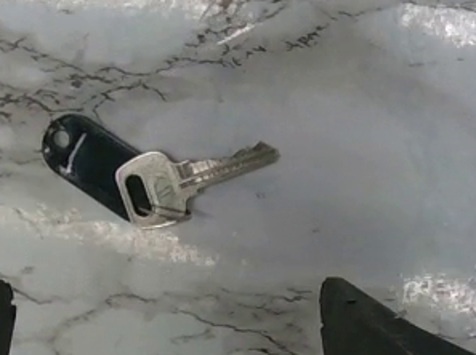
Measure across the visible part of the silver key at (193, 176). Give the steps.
Actual span ≈ 5.2 cm
Endpoints: (124, 200), (274, 150)
Apparent span = √((274 − 124)² + (200 − 150)²) = 158 px
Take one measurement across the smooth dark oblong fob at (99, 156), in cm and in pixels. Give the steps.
Actual span ≈ 2.2 cm
Endpoints: (79, 187), (114, 134)
Apparent span = √((114 − 79)² + (187 − 134)²) = 64 px
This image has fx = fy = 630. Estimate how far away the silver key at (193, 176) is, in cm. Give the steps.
Depth = focal length × actual span ÷ apparent span = 630 × 5.2 ÷ 158 = 20.7 cm
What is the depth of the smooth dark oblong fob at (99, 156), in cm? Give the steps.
Depth = focal length × actual span ÷ apparent span = 630 × 2.2 ÷ 64 = 21.7 cm
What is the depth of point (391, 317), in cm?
11.4
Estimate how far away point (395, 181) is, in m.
0.193
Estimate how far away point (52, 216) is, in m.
0.224
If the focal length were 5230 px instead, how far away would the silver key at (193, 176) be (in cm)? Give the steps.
Depth = focal length × actual span ÷ apparent span = 5230 × 5.2 ÷ 158 = 172.1 cm
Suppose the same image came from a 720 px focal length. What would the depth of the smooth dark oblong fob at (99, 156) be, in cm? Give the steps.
Depth = focal length × actual span ÷ apparent span = 720 × 2.2 ÷ 64 = 24.8 cm
